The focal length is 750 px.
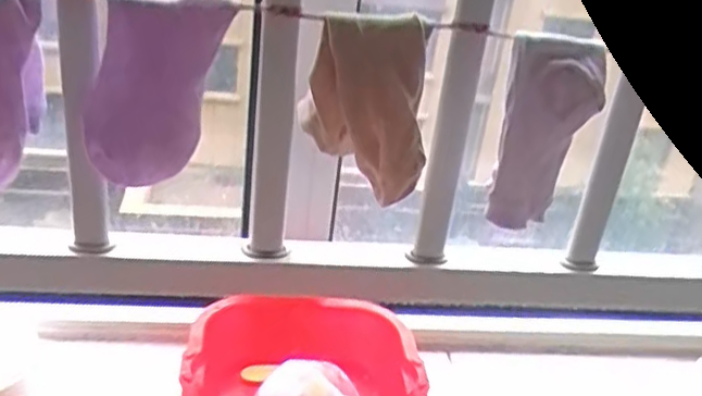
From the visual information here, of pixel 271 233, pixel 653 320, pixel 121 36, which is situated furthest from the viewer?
pixel 653 320

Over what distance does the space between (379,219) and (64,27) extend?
324mm

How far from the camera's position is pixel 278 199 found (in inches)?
21.09

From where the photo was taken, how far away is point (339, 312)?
0.655 m

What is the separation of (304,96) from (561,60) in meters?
0.172

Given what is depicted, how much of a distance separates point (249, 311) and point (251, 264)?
10.0 cm

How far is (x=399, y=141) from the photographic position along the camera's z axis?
1.589 feet

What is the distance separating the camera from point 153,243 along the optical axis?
0.535 metres

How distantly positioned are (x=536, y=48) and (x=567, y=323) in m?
0.347

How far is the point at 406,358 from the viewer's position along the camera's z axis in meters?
0.605

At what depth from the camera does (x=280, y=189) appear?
20.92 inches

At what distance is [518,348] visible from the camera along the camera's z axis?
0.730 m

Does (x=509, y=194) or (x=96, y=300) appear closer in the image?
(x=509, y=194)

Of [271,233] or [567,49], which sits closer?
[567,49]

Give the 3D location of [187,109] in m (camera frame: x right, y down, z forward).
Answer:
(-0.101, -0.055, 0.463)

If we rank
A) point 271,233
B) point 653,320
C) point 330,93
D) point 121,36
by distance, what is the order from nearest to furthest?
1. point 121,36
2. point 330,93
3. point 271,233
4. point 653,320

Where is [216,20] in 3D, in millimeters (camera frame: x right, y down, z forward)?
(-81, -107, 449)

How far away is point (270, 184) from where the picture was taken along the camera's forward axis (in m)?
0.535

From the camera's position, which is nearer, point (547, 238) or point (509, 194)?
point (509, 194)

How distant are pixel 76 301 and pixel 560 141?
43.7cm

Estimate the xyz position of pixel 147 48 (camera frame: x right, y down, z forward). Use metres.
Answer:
(-0.127, -0.093, 0.466)

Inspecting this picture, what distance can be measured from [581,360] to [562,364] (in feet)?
0.068

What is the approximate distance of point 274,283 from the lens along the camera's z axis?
600 millimetres
